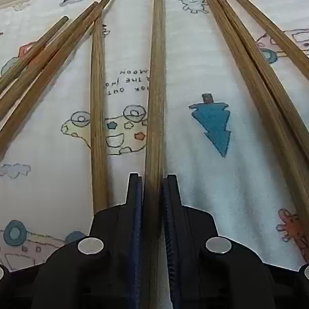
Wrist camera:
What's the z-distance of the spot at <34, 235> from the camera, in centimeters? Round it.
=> About 13 centimeters.
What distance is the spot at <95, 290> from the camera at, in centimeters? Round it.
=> About 7 centimeters.
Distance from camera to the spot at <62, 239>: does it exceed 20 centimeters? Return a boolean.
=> False
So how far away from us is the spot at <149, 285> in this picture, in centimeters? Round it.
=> About 11 centimeters.
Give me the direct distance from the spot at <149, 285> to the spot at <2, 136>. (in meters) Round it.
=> About 0.11 meters.
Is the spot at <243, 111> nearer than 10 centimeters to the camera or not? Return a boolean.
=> False
